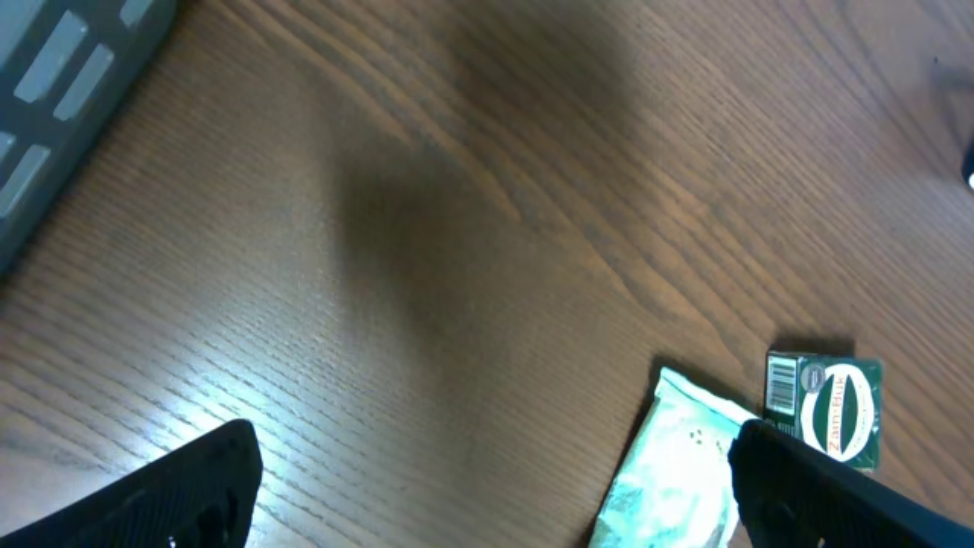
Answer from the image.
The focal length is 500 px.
Does pushing the gripper 30 cm ahead make its fingertips overshoot the barcode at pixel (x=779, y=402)? Return a boolean. -> true
is the claw on the left of the barcode? Return a boolean. -> true
Would going 6 cm forward take the gripper's fingertips beyond the pale green packet? Return a boolean. -> false
